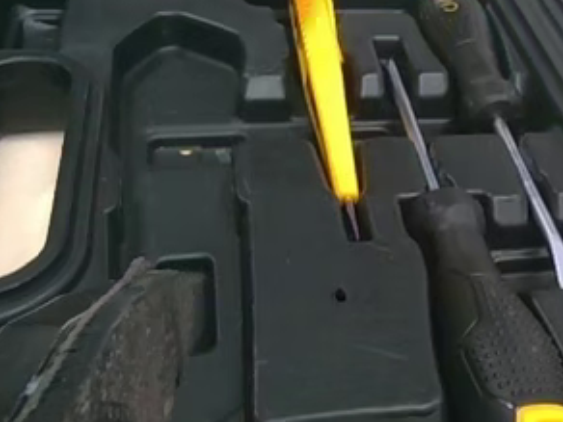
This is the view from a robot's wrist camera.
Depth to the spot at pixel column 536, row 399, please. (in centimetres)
Roughly 14.6 centimetres

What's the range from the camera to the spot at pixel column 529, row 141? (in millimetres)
Roughly 216 millimetres

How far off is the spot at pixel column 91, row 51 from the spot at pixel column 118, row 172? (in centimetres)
Roughly 5.2 centimetres

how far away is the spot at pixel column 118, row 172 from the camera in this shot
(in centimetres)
Roughly 21.2 centimetres

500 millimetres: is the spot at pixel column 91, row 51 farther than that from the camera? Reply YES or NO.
NO

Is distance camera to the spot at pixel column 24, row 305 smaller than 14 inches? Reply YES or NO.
YES

